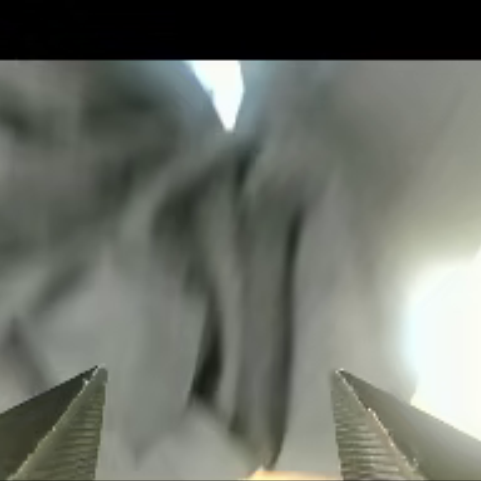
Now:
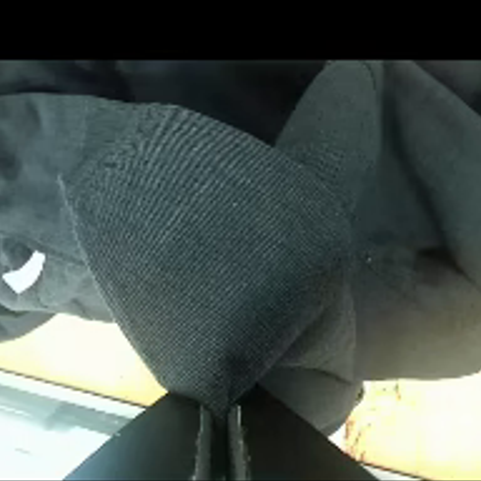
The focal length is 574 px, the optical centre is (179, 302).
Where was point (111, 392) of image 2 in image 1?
out of view
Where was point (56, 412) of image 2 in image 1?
out of view
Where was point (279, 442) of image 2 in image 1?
on the gripper
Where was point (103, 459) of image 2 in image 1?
on the gripper
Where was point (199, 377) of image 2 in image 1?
moved
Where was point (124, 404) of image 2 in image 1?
out of view
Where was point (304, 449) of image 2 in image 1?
on the gripper
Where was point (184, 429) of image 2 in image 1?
on the gripper
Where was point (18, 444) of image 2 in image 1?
out of view
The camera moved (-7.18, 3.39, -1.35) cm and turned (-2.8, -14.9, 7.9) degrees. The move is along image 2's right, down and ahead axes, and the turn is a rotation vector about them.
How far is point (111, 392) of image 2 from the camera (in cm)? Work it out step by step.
Same point in image 1: out of view, so can't triangulate
Depth ≈ 44.9 cm
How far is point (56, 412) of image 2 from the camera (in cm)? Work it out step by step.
Same point in image 1: out of view, so can't triangulate
Depth ≈ 46.6 cm
